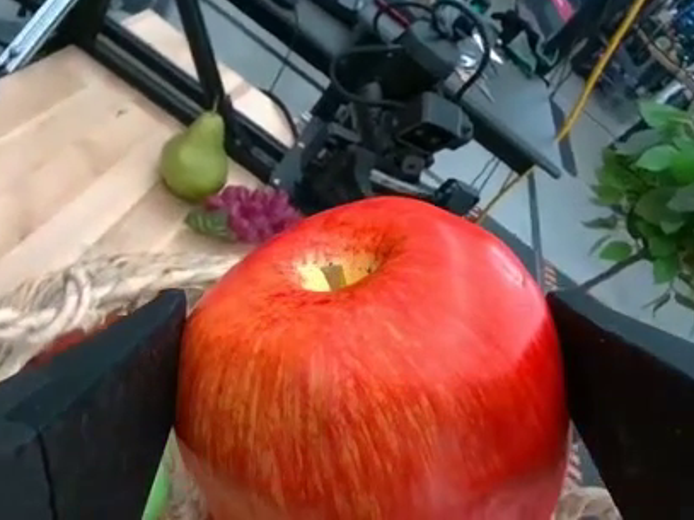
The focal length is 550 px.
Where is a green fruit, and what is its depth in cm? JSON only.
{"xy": [195, 156], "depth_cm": 59.1}
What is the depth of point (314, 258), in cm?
10.1
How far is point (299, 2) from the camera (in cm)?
100.5
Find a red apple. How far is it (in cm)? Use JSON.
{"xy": [372, 386], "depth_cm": 7.7}
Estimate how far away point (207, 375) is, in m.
0.087
